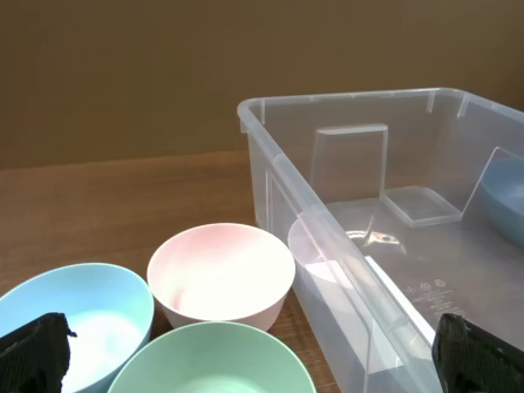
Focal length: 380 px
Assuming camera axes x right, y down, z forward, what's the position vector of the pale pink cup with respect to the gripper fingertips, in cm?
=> (-3.1, 3.6, 26.3)
